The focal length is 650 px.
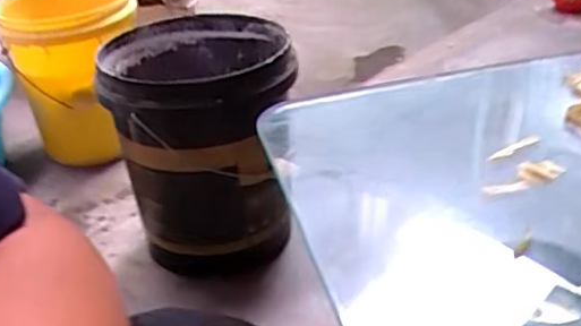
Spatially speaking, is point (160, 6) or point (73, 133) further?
point (160, 6)

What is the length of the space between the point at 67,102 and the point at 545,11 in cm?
166.3

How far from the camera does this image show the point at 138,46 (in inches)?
38.20

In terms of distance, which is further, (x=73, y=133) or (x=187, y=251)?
(x=73, y=133)

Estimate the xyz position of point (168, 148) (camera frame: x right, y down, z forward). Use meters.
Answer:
(-0.163, -0.019, 0.856)

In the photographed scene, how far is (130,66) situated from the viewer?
991 mm

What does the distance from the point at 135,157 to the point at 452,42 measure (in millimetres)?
1320

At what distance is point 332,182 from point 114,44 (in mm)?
632

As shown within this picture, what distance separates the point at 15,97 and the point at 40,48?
1.343 ft

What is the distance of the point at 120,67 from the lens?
96.1cm

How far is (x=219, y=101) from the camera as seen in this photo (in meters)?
0.82

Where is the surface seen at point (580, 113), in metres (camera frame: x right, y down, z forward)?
(0.225, -0.038, 0.504)

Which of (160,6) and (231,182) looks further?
(160,6)

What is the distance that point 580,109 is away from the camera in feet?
1.67

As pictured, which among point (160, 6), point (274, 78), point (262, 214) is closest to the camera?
point (274, 78)

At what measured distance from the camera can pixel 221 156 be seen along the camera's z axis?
2.920ft

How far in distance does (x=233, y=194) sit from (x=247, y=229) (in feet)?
0.25

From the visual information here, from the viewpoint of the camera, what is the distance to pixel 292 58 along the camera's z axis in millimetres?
904

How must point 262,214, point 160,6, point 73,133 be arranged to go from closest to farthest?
point 262,214 → point 73,133 → point 160,6

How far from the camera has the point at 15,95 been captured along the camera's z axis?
1.59 meters

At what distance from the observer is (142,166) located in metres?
0.92

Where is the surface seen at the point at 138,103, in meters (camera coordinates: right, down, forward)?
(-0.197, -0.077, 0.837)

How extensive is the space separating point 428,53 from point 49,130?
1.17 meters
